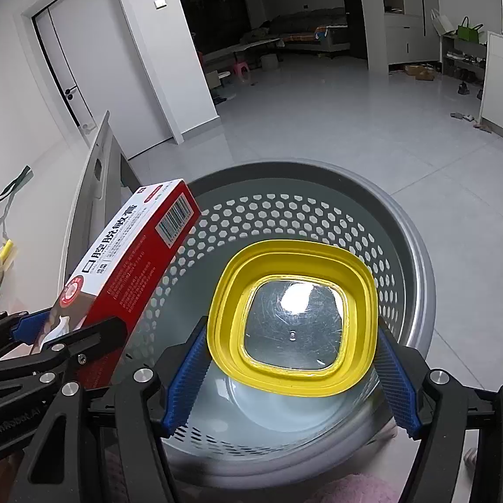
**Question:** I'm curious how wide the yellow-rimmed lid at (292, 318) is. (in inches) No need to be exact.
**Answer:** About 3 inches

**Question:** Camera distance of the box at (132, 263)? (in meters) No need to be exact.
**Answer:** About 0.14 meters

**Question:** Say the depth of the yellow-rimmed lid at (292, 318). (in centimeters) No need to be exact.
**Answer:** About 12 centimeters

